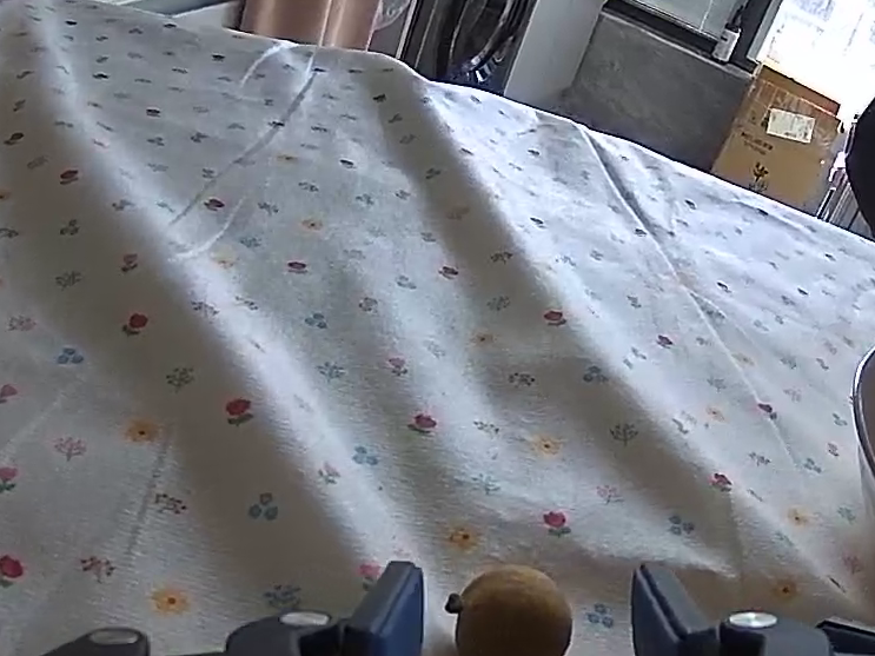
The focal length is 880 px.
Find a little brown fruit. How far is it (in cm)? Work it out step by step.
Location: (514, 625)
Endpoints: (454, 645), (570, 606)
Size in the image = √((570 - 454)² + (645 - 606)²) = 122 px
Actual size ≈ 2.6 cm
Depth = focal length · actual size / size in the image = 880 · 2.6 / 122 = 18.8 cm
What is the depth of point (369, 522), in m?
0.20
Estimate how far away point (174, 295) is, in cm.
23.2
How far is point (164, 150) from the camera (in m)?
0.31
